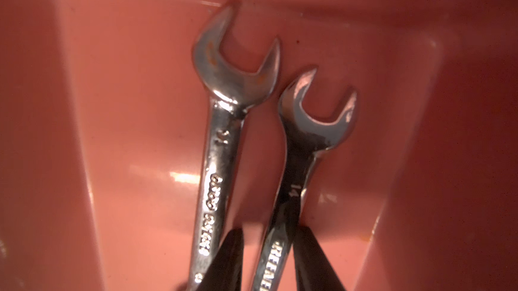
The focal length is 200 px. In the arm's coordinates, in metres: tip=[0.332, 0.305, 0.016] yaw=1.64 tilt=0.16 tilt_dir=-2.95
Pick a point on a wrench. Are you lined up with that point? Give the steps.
Wrench: at (288, 198)
Spot straight below the gripper: (261, 246)
Offset right in the picture ≈ 0.011 m
Offset up in the picture ≈ 0.027 m
Picture right, in the arm's axes = (cos(yaw), sin(yaw)) = (cos(1.64), sin(1.64)) = (-0.069, 0.998)
Picture up, in the arm's axes = (-sin(yaw), cos(yaw)) = (-0.998, -0.069)
Move = offset right × picture right + offset up × picture up = 0.011 × (-0.069, 0.998) + 0.027 × (-0.998, -0.069) = (-0.028, 0.009) m
New position = tip + move = (0.332, 0.305) + (-0.028, 0.009) = (0.304, 0.314) m
Distance to move = √((-0.028)² + 0.009²) = 0.029 m
Lined up (within 0.02 m)? 0.029 ≥ 0.02, so no
